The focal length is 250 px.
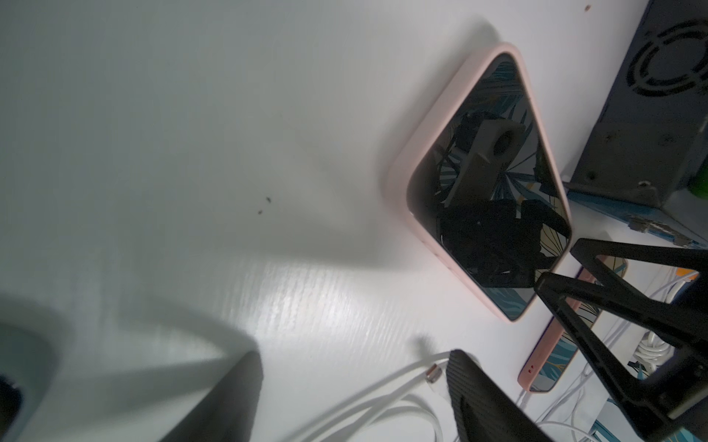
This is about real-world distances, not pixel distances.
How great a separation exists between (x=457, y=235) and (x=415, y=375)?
0.091 metres

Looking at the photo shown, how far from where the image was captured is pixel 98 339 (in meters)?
0.069

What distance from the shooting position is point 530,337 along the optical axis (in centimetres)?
22.0

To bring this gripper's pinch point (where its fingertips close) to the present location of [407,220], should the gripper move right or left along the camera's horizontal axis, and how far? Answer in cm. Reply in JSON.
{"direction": "right", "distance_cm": 2.2}

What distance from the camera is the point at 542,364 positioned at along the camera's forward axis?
0.747 ft

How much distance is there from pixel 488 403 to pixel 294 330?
0.225ft

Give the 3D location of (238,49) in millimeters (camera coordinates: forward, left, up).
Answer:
(64, 30, 41)

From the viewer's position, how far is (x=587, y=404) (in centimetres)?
42.8

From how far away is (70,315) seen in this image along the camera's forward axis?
65 mm

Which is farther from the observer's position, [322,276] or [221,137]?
[322,276]

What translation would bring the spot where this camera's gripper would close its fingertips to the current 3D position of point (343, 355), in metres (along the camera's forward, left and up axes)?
(0.021, 0.005, -0.009)

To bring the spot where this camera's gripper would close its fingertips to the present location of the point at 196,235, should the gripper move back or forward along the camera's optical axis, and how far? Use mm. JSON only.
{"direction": "back", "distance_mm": 22}

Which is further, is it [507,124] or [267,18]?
[507,124]

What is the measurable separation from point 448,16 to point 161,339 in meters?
0.138

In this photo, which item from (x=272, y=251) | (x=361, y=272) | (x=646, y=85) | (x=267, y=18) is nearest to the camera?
(x=267, y=18)

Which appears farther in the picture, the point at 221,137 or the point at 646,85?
the point at 646,85

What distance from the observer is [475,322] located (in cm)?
16.5

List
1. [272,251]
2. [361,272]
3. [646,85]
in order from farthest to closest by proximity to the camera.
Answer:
[646,85] → [361,272] → [272,251]

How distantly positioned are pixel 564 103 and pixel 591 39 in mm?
31

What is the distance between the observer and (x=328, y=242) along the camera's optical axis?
0.308 ft

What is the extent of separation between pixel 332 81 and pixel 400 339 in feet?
0.390

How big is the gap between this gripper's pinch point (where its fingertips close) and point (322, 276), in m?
0.032

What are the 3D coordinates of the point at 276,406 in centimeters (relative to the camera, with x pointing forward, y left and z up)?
(10.7, 3.3, -7.5)

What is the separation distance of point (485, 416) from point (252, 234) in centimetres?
8.4

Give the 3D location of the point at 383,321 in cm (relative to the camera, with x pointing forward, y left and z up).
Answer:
(12.2, -1.5, -4.7)

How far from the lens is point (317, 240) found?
0.301 feet

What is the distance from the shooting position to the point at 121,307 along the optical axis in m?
0.069
